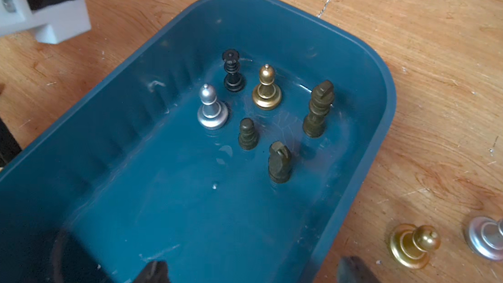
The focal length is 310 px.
How much is the width of the gold pawn seen at (413, 244)? Roughly is fine.
3 centimetres
Depth estimate for the storage box seen at (203, 213), please.
A) 22 centimetres
B) 13 centimetres
A) 22 centimetres
From the camera, how far is the gold pawn seen at (413, 244)?
A) 2 centimetres
B) 9 centimetres
C) 18 centimetres
D) 4 centimetres
C) 18 centimetres
